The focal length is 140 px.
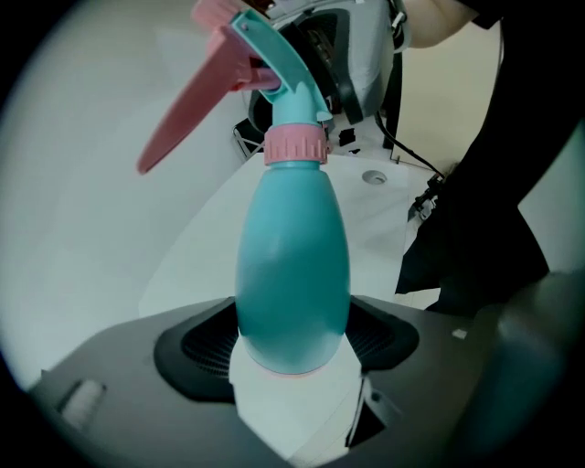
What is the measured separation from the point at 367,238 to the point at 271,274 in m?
0.234

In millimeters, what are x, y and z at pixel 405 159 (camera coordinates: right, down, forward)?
(1271, -816, 1193)

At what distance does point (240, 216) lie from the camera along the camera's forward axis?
362 mm

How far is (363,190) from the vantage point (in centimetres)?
29.7

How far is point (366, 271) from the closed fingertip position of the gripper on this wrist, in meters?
0.151

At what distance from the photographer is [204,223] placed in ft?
1.292

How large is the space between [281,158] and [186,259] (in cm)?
41.9

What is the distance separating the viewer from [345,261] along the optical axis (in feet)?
0.207

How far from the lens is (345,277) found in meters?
0.063

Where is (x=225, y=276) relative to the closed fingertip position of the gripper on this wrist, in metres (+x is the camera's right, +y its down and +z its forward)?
(-0.154, 0.044, 0.164)

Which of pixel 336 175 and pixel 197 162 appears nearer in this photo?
pixel 336 175

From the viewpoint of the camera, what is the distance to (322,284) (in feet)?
0.189

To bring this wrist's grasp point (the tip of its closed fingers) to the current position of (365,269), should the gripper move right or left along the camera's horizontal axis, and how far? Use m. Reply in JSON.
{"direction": "right", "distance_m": 0.113}

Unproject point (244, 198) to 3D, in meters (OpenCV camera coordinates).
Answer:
(-0.146, -0.100, 0.399)

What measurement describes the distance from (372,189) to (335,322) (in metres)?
0.321

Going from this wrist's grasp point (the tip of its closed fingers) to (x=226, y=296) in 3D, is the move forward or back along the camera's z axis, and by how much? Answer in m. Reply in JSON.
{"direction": "forward", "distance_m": 0.138}

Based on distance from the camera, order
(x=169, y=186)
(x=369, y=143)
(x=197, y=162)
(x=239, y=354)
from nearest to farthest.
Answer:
(x=239, y=354)
(x=169, y=186)
(x=197, y=162)
(x=369, y=143)

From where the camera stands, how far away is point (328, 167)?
37.4cm

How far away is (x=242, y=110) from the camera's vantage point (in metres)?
0.974

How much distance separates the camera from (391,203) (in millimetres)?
259

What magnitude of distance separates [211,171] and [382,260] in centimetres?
125.6

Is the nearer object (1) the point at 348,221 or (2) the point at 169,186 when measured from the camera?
(1) the point at 348,221

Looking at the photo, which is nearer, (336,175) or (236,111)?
(336,175)

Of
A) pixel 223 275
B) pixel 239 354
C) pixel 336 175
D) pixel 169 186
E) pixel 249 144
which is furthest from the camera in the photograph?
pixel 249 144

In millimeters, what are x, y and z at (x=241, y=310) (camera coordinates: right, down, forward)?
(-27, 42, 65)

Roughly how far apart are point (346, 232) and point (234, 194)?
36.8 centimetres

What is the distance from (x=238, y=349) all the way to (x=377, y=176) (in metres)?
0.483
